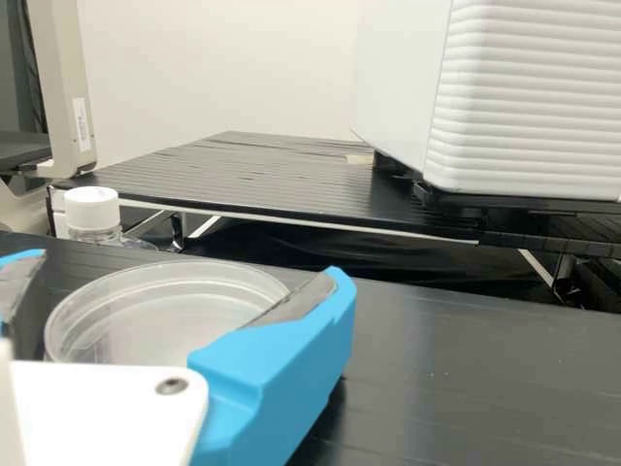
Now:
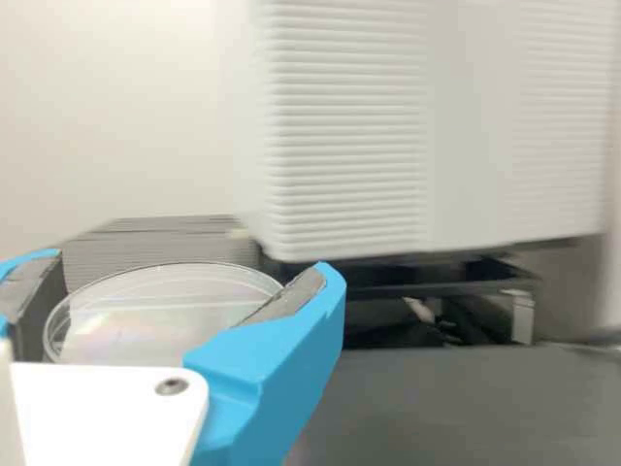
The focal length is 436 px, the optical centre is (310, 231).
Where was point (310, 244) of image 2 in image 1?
[483, 171]
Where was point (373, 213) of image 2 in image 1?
[568, 143]
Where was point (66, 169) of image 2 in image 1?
[185, 75]
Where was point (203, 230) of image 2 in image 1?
[317, 152]
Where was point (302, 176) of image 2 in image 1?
[492, 86]
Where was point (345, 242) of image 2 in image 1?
[526, 175]
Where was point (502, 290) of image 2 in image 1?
out of view
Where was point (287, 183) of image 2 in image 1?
[472, 93]
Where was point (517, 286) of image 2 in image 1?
out of view
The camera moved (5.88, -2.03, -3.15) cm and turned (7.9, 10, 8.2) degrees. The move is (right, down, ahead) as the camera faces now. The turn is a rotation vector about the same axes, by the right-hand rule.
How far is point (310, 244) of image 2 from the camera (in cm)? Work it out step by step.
Same point in image 1: (483, 171)
Lens distortion: small
With the camera's turn undone = (483, 171) rotated by (-7.9, -10, -8.2) degrees = (393, 216)
Parallax in x = 393 − 310 = 83 px
Pixels from centre = 393 − 310 = 83 px
Depth = (focal length × move right − pixels from centre × move ahead) ÷ parallax = (436 × 5.88 − 83 × (-3.15)) ÷ 83 = (2563.68 − (-261.45)) ÷ 83 = 2825.13 ÷ 83 = 34.0 cm
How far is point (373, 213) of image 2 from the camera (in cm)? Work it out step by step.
Same point in image 1: (568, 143)
Lens distortion: small
With the camera's turn undone = (568, 143) rotated by (-7.9, -10, -8.2) degrees = (461, 182)
Parallax in x = 461 − 373 = 88 px
Pixels from centre = 461 − 310 = 151 px
Depth = (focal length × move right − pixels from centre × move ahead) ÷ parallax = (436 × 5.88 − 151 × (-3.15)) ÷ 88 = (2563.68 − (-475.65)) ÷ 88 = 3039.33 ÷ 88 = 34.5 cm
